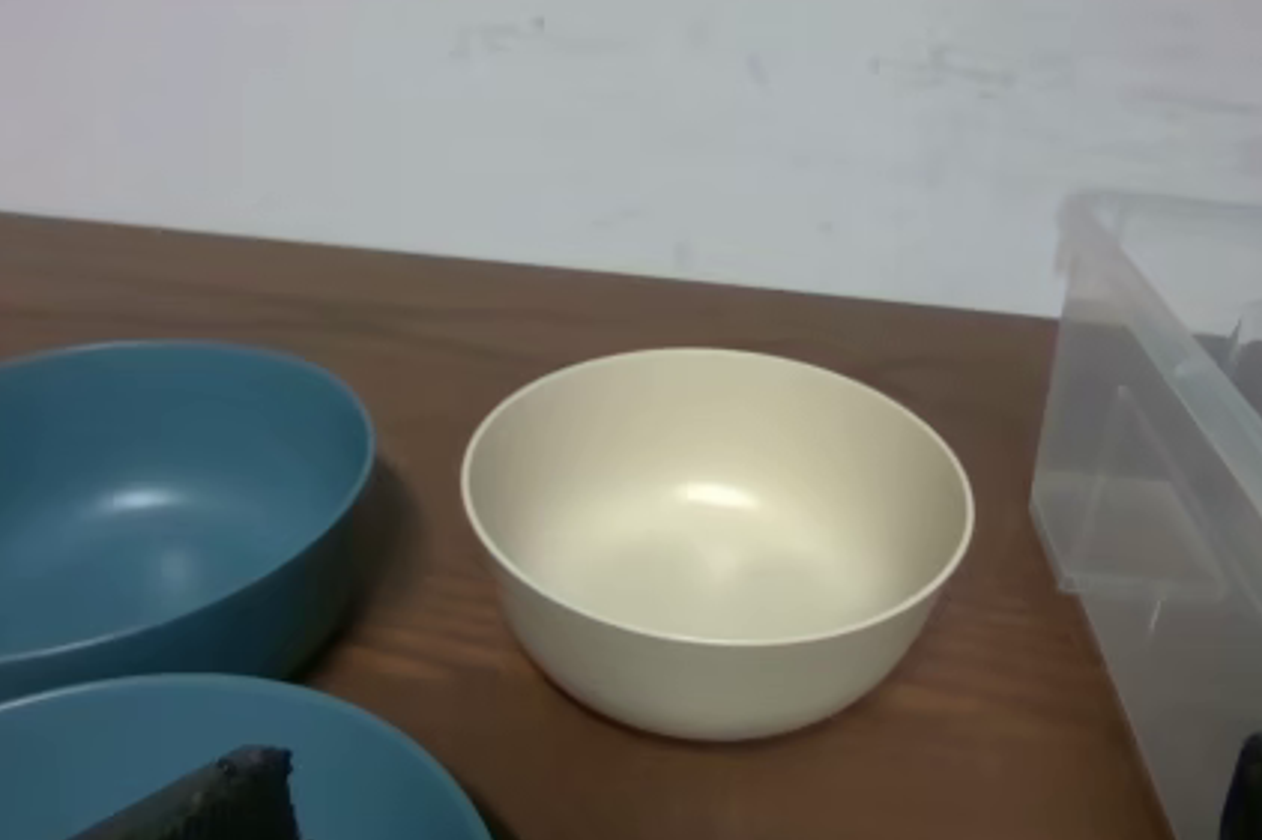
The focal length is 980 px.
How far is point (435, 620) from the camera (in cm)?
34.3
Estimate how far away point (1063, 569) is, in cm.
38.5
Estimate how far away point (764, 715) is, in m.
0.282
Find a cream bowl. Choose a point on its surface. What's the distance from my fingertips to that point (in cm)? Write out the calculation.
Where the fingertips would meet: pixel (734, 790), depth ~ 9.5 cm
Cream bowl: pixel (719, 506), depth ~ 39.9 cm
Forward = object depth - fingertip depth = 39.9 - 9.5 = 30.4 cm
Right of the fingertips ~ -0.9 cm
Down from the fingertips ~ -0.9 cm
Straight-line distance = sqrt(forward**2 + right**2 + down**2) = sqrt(30.4**2 + (-0.9)**2 + (-0.9)**2) = 30.4 cm
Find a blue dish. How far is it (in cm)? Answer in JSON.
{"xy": [67, 521], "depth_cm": 35.7}
